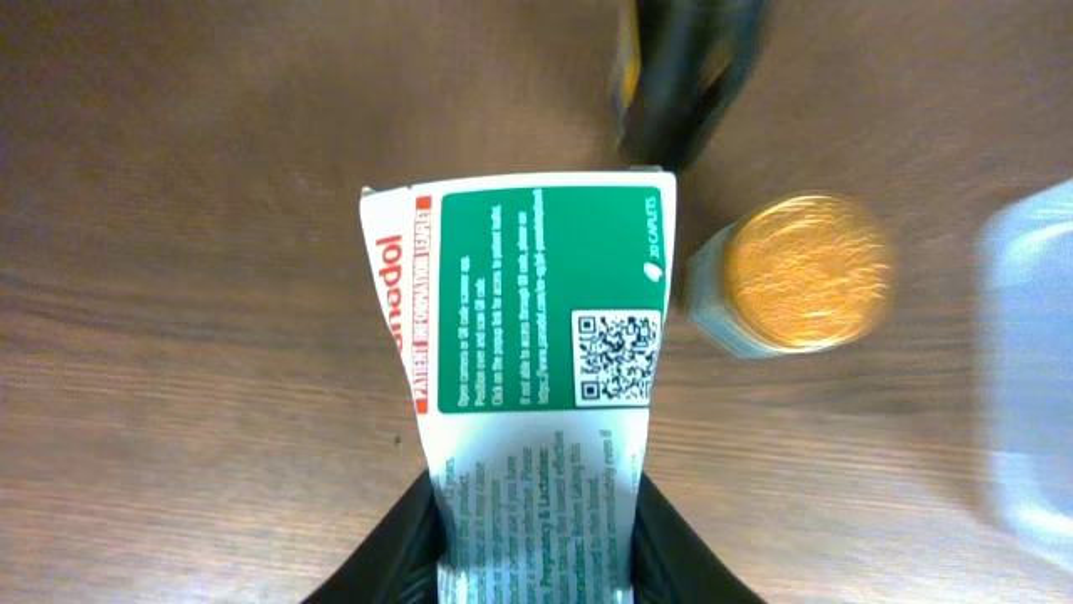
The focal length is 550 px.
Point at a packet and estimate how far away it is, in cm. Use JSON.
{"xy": [520, 259], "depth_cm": 8.3}
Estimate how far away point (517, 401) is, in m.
0.080
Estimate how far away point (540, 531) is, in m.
0.078
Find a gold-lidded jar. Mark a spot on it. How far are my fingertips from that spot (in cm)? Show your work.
Where the fingertips would meet: pixel (532, 496), depth ≈ 9.5 cm
Gold-lidded jar: pixel (792, 270), depth ≈ 13.5 cm
Forward = object depth - fingertip depth = 13.5 - 9.5 = 4.0 cm
Right of the fingertips ≈ 6.4 cm
Down from the fingertips ≈ -4.2 cm
Straight-line distance = √(forward² + right² + down²) = √(4.0² + 6.4² + (-4.2)²) = 8.6 cm
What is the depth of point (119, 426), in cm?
19.9
